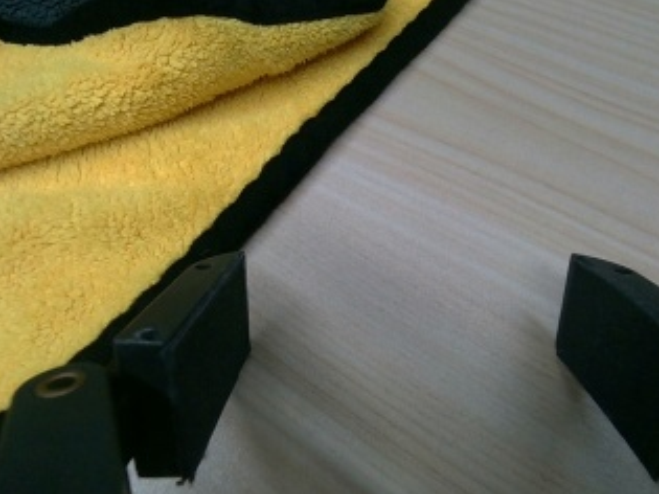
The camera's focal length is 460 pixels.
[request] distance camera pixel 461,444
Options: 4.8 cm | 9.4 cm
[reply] 9.4 cm
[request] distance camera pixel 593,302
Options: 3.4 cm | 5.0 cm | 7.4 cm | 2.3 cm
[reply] 7.4 cm
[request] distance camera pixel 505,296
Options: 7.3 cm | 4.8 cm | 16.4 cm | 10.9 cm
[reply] 10.9 cm
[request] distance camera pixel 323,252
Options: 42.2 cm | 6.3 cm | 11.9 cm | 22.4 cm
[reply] 11.9 cm
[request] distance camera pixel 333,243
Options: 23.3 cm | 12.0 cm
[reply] 12.0 cm
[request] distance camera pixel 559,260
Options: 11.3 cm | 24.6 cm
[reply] 11.3 cm
